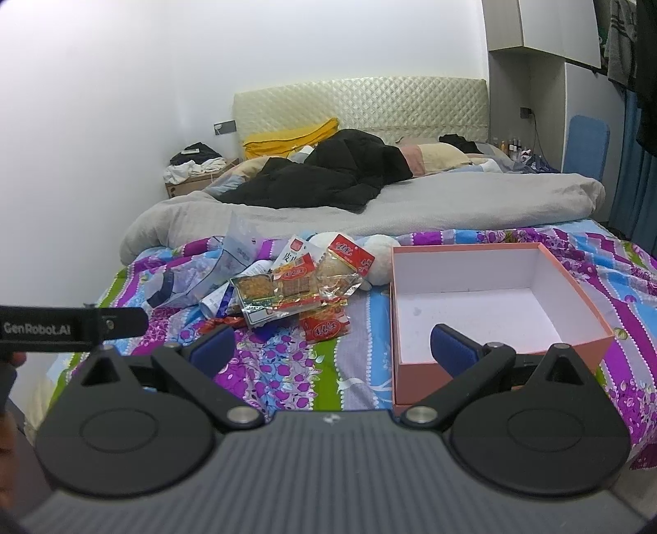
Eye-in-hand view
Q: Check the photo: how much farther is the spot at pixel [187, 107] than the spot at pixel [437, 151] in m?
A: 0.64
Q: Please tell me the depth of the spot at pixel [361, 113] as seen from the camera. Measure in m.
A: 1.89
Q: The spot at pixel [464, 352] is how far from the camera in m?
A: 0.10
Q: I need to know: is the spot at pixel [358, 289] over 0.9m from the camera?
A: no
Q: Is the spot at pixel [314, 115] nearer than 1.4m to the camera or not?
A: no
Q: Let me know the depth of the spot at pixel [231, 106]. Measure in m.
A: 1.97
Q: What's the as-the-crow-flies distance from the spot at pixel [361, 113] to the spot at pixel [231, 106] in m?
A: 0.96
